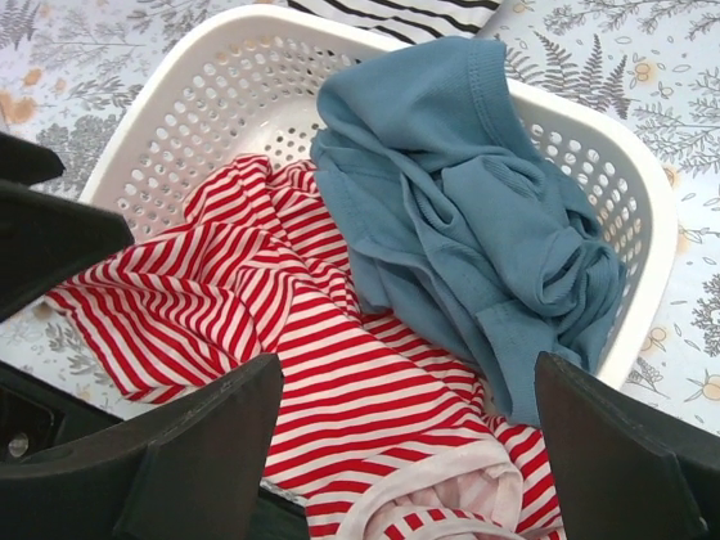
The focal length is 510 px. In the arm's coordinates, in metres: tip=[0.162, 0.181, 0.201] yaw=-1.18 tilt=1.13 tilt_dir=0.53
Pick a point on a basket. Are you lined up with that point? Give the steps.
Basket: pixel (233, 93)
Where the gripper would land if lowered vertically: (490, 395)
Error right in the image ≈ -0.187 m
Error up in the image ≈ 0.231 m
Image right, in the arm's axes = (cos(yaw), sin(yaw)) = (cos(-1.18), sin(-1.18)) = (0.381, -0.925)
Image up, in the arm's axes = (-sin(yaw), cos(yaw)) = (0.925, 0.381)
Move = error right × image right + error up × image up = -0.187 × (0.381, -0.925) + 0.231 × (0.925, 0.381) = (0.142, 0.261) m
Goal = tip + move = (0.162, 0.181) + (0.142, 0.261) = (0.304, 0.442) m
Distance to move = √(0.142² + 0.261²) = 0.297 m
Lined up (within 0.02 m)? 0.297 ≥ 0.02, so no
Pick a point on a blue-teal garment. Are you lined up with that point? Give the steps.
Blue-teal garment: pixel (472, 238)
Where the gripper would land if lowered vertically: (490, 395)
Error right in the image ≈ 0.000 m
Error up in the image ≈ 0.080 m
Image right, in the arm's axes = (cos(yaw), sin(yaw)) = (cos(-1.18), sin(-1.18)) = (0.381, -0.925)
Image up, in the arm's axes = (-sin(yaw), cos(yaw)) = (0.925, 0.381)
Move = error right × image right + error up × image up = 0.000 × (0.381, -0.925) + 0.080 × (0.925, 0.381) = (0.074, 0.030) m
Goal = tip + move = (0.162, 0.181) + (0.074, 0.030) = (0.236, 0.211) m
Distance to move = √(0.074² + 0.030²) = 0.080 m
Lined up (within 0.02 m)? 0.080 ≥ 0.02, so no
